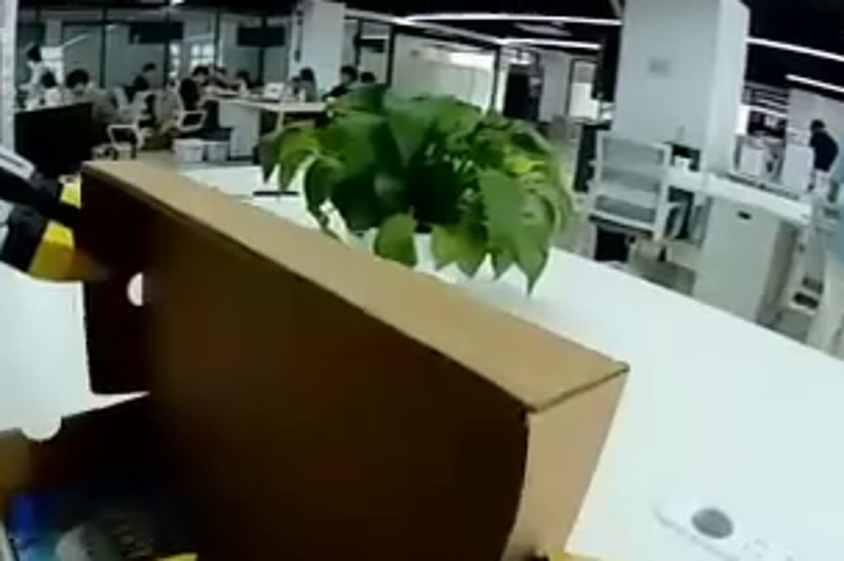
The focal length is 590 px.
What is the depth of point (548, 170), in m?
0.67
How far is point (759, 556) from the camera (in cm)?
35.9
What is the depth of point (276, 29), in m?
5.86
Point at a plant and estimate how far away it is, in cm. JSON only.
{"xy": [434, 165], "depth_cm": 61.3}
